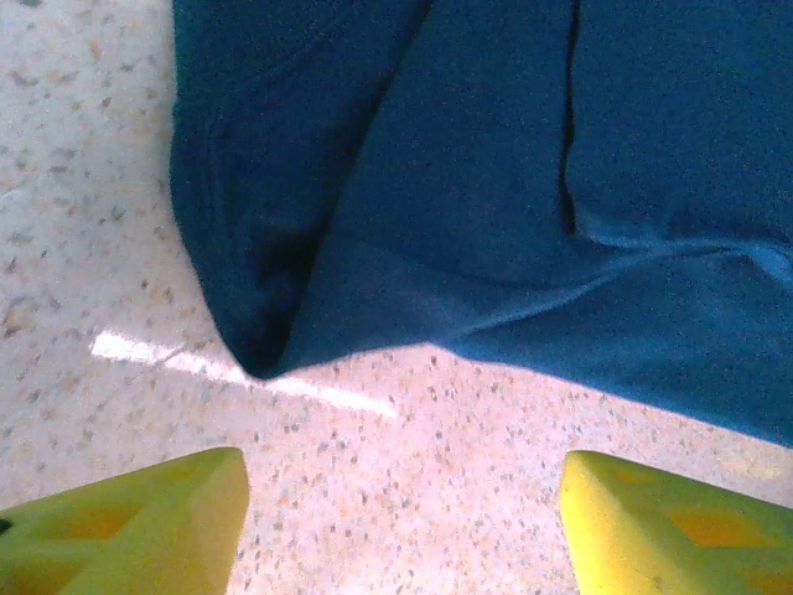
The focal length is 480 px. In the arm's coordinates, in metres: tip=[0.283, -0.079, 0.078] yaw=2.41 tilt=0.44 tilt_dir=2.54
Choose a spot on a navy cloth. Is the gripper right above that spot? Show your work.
Navy cloth: pixel (540, 185)
Spot straight below the gripper: (327, 351)
Offset right in the picture ≈ 0.074 m
Offset up in the picture ≈ 0.038 m
Picture right, in the arm's axes = (cos(yaw), sin(yaw)) = (cos(2.41), sin(2.41)) = (-0.744, 0.668)
Picture up, in the arm's axes = (-sin(yaw), cos(yaw)) = (-0.668, -0.744)
Move = offset right × picture right + offset up × picture up = 0.074 × (-0.744, 0.668) + 0.038 × (-0.668, -0.744) = (-0.080, 0.021) m
Goal = tip + move = (0.283, -0.079) + (-0.080, 0.021) = (0.203, -0.058) m
Length of the move = √((-0.080)² + 0.021²) = 0.083 m
Lined up (within 0.02 m)? 0.083 ≥ 0.02, so no
